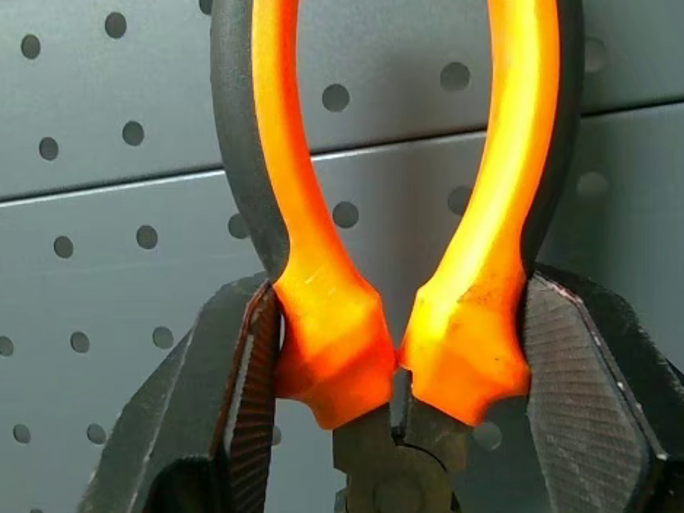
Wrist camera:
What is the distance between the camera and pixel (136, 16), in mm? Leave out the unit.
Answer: 132
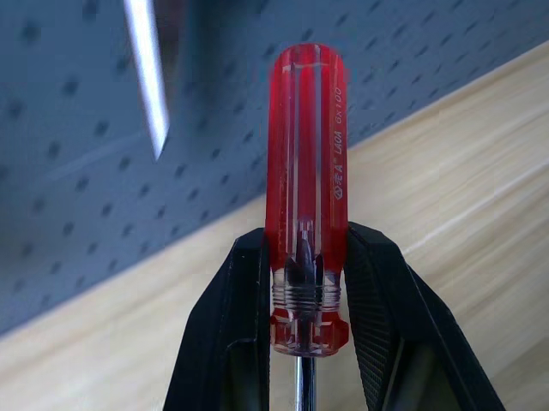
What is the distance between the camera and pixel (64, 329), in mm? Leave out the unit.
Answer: 234
